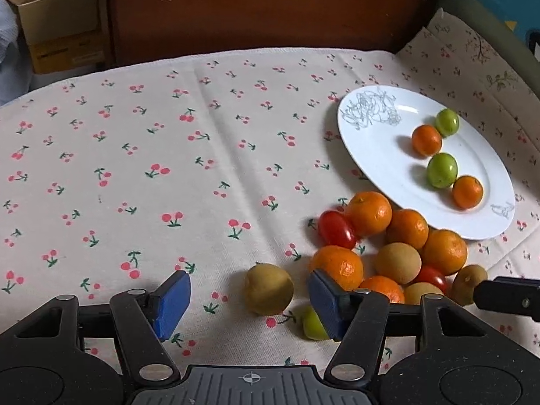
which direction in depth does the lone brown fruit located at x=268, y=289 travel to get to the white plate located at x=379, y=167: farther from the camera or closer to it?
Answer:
farther
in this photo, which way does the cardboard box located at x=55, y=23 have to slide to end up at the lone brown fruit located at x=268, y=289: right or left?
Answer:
right
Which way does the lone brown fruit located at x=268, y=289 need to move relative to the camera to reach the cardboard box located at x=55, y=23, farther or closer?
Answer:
farther
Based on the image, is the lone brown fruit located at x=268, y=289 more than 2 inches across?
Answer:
No
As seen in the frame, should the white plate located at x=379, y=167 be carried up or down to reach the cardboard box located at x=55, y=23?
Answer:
up
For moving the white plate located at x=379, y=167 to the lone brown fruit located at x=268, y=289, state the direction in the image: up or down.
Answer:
down
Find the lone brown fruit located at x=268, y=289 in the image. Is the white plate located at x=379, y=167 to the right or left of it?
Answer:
right
